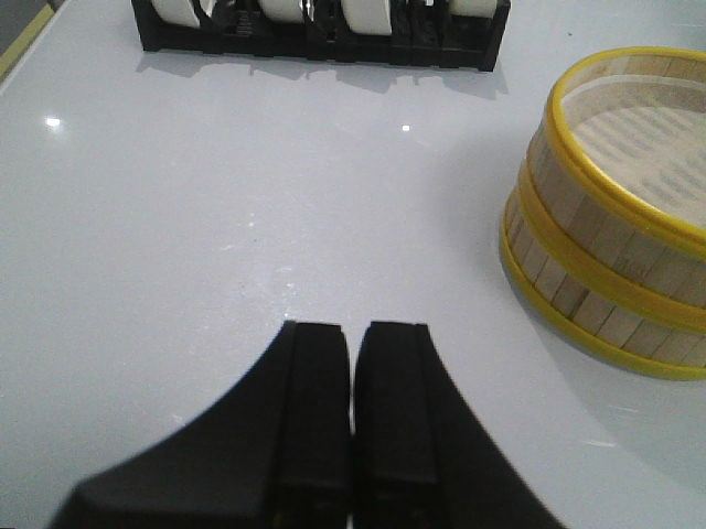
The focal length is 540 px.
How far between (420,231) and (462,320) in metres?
0.090

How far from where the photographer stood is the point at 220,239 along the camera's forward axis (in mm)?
435

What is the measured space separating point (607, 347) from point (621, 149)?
13.7 cm

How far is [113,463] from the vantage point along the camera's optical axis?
1.040 feet

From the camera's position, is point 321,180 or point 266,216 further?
point 321,180

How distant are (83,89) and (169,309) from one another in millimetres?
305

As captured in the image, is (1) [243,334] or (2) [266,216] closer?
(1) [243,334]

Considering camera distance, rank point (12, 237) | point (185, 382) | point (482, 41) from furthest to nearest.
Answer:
point (482, 41) > point (12, 237) > point (185, 382)

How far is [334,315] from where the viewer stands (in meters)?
0.394

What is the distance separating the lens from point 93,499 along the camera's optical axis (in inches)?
2.42

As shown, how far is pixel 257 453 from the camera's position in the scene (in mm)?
73

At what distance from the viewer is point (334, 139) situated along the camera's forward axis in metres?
0.532

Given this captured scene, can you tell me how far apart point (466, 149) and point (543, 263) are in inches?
7.28

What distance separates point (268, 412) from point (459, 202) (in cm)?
41.9

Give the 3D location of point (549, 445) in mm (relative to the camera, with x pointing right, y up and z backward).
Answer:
(122, -129, -340)

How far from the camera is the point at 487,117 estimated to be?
1.871 ft

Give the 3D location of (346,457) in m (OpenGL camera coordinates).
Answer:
(-0.001, -0.031, -0.077)

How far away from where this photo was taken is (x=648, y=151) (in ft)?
1.243

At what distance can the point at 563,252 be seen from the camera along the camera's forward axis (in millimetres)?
360

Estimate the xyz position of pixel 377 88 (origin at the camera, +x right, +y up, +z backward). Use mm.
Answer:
(26, 166, -594)

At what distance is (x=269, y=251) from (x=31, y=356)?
0.175 metres

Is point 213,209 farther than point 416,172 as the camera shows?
No

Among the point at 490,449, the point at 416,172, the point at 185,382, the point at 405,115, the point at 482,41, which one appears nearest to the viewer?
the point at 490,449
